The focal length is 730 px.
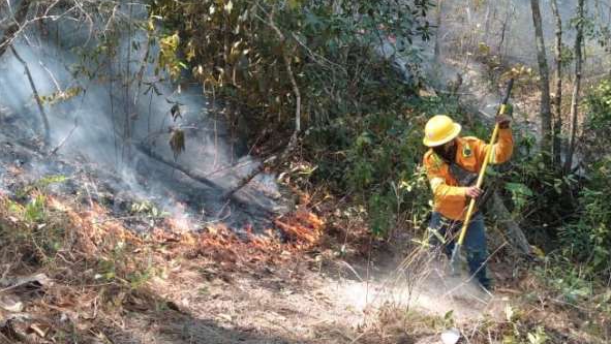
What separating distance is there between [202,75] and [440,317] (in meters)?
3.02

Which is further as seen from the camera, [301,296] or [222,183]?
[222,183]

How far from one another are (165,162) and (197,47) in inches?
43.3

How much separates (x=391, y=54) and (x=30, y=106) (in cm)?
371

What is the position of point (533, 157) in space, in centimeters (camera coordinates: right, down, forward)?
(225, -14, 724)

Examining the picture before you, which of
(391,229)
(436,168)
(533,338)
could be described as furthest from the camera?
(391,229)

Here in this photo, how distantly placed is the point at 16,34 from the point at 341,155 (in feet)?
10.4

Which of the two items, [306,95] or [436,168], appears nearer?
[436,168]

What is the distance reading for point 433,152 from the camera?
516 cm

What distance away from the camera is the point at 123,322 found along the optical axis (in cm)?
410

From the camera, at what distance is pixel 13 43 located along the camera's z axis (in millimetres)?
6412

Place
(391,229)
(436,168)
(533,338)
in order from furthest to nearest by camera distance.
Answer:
(391,229), (436,168), (533,338)

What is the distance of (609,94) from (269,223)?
360cm

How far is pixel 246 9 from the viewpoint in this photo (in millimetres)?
6063

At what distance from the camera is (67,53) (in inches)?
272

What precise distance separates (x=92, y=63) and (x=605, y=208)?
492 centimetres

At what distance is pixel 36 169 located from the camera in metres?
5.63

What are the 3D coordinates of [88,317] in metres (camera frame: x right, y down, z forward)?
(-1.20, 0.81, 4.00)

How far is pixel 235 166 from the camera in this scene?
6.94 meters

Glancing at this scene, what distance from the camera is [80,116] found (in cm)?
653

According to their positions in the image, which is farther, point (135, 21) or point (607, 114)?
point (607, 114)

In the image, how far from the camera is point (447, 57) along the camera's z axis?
12.2 meters

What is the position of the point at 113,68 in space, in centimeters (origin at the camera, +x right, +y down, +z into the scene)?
(-181, -97, 679)
